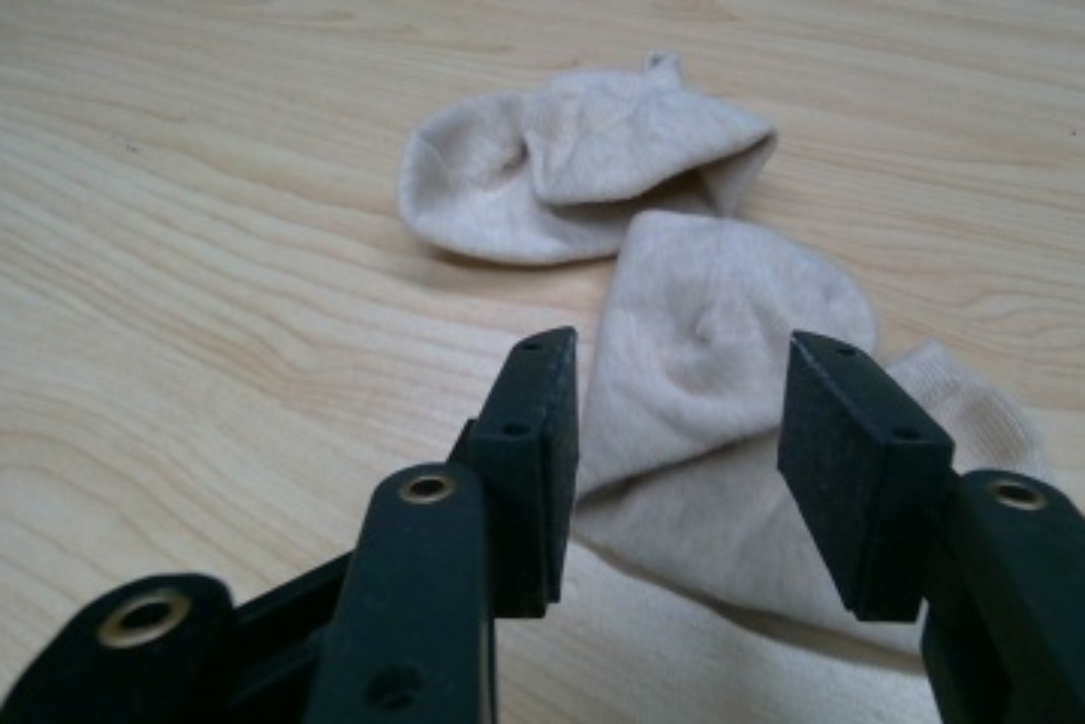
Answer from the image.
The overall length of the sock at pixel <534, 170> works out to 10.5 cm.
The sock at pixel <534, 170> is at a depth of 19.5 cm.
